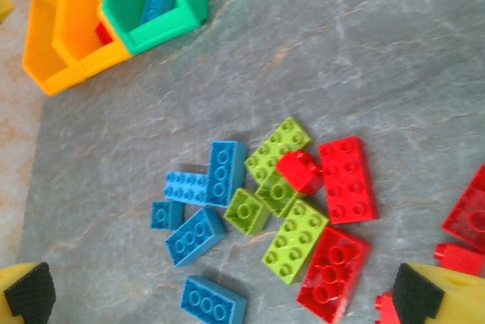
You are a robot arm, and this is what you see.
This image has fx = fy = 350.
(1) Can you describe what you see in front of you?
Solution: Blue, lime green and red toy bricks are spread over a grey, stone-patterned surface, many of them clustered near the middle. Orange-yellow and green containers sit at the top left with a few pieces inside. My gripper's fingers show at the lower left and lower right.
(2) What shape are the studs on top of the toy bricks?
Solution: Round
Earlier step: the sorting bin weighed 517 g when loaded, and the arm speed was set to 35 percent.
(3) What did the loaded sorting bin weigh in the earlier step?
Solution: The loaded sorting bin weighed 517 g.
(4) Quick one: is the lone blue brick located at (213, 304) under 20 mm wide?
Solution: no
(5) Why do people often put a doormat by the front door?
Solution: It lets people wipe dirt and water off their shoes before coming inside.
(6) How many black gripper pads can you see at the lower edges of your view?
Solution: Two
